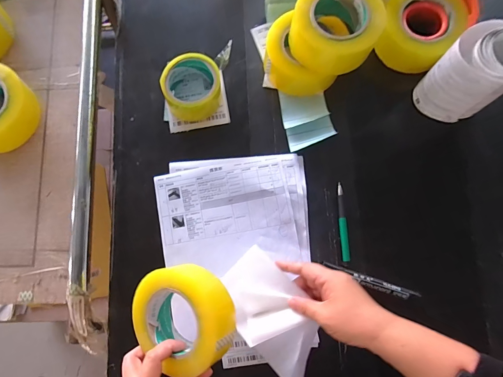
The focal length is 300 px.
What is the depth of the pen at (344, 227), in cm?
46.1
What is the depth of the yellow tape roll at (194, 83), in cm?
49.1
